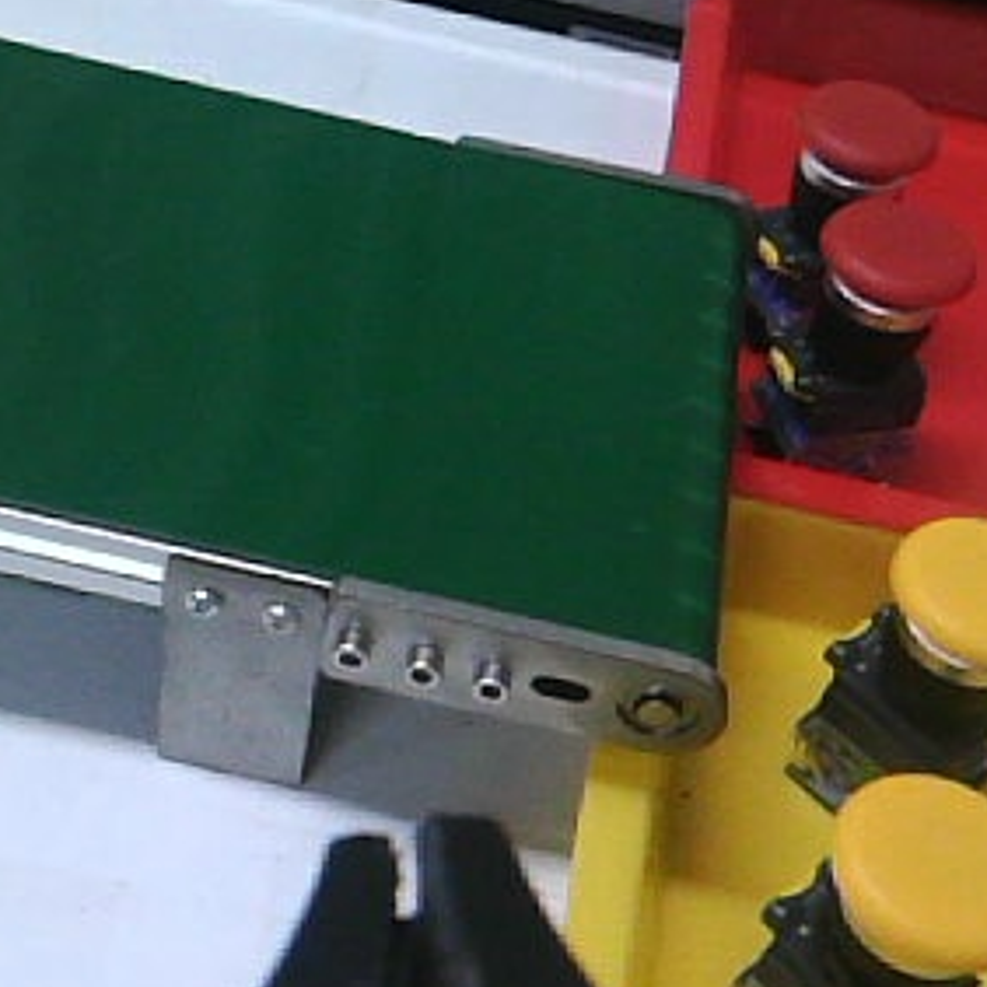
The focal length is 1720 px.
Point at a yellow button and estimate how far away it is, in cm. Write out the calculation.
Position in the image: (943, 883)
Endpoints: (939, 778), (939, 974)
Apparent size = 974 − 778 = 196 px
Real size ≈ 3.5 cm
Depth = focal length × real size / apparent size = 1720 × 3.5 / 196 = 30.7 cm
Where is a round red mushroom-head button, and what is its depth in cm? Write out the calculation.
Position in the image: (862, 131)
Endpoints: (805, 99), (930, 162)
Apparent size = √((930 − 805)² + (162 − 99)²) = 140 px
Real size ≈ 3.7 cm
Depth = focal length × real size / apparent size = 1720 × 3.7 / 140 = 45.5 cm
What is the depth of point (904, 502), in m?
0.424
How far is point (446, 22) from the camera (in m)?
0.606
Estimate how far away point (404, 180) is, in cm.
42.4
